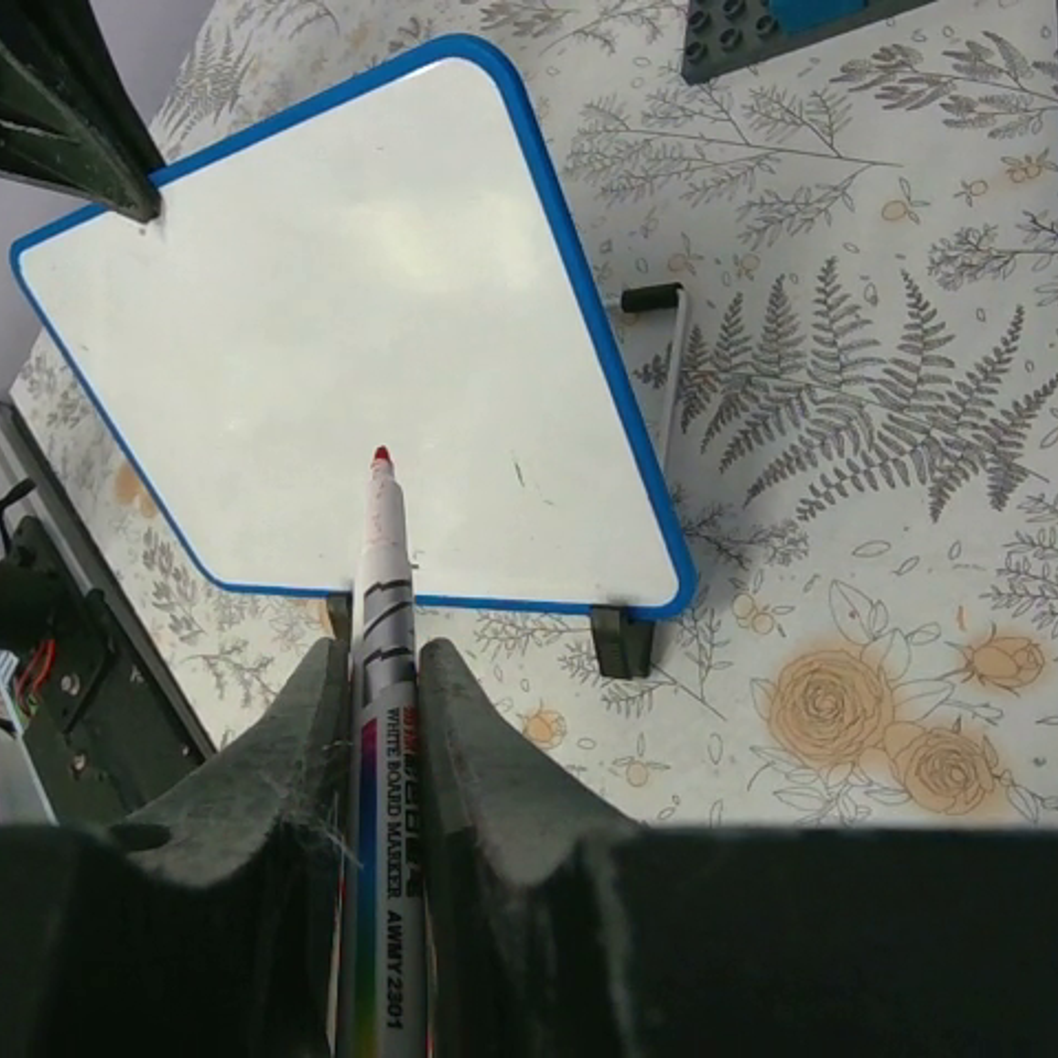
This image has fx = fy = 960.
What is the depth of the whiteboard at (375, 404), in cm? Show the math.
Physical size ≈ 20.5 cm
Opposite edges: (244, 130), (472, 605)
Apparent size = √((472 − 244)² + (605 − 130)²) = 527 px
Depth = focal length × physical size / apparent size = 960 × 20.5 / 527 = 37.3 cm
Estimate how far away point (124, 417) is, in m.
0.46
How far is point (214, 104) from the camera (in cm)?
74.0
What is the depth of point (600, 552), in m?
0.34
